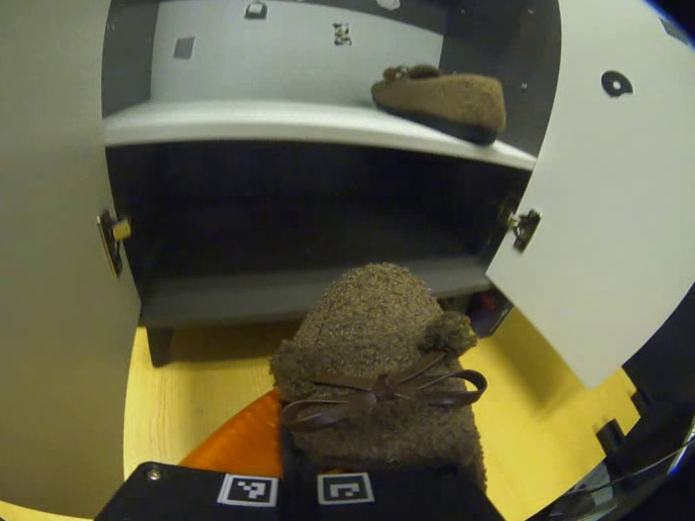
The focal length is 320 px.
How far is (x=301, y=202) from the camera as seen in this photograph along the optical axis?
1.635 ft

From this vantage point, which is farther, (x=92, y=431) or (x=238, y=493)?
(x=92, y=431)

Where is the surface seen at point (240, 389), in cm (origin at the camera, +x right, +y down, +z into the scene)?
(-11.9, 17.2, 32.3)

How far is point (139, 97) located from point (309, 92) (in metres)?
0.268

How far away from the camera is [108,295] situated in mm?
175

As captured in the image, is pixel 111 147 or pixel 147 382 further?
pixel 147 382

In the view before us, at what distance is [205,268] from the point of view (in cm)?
32.0

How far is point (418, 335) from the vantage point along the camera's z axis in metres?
0.146

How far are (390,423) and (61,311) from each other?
163mm

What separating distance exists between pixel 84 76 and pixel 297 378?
227 millimetres

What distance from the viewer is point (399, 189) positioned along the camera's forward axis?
58.7 centimetres

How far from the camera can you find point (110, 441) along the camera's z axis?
126mm

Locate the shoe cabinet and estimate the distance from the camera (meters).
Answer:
(298, 291), 0.321 meters

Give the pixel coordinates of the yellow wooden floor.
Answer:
(545, 420)

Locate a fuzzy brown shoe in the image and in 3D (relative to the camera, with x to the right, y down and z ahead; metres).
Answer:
(380, 361), at (0.015, 0.050, 0.133)

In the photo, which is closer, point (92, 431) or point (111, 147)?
point (92, 431)

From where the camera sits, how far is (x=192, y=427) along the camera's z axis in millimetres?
266

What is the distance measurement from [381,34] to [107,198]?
51.7cm

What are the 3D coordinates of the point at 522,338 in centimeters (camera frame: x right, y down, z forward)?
(31.5, 15.3, 48.6)

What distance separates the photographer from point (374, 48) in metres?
0.428

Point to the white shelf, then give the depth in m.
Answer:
(259, 121), 0.222 m
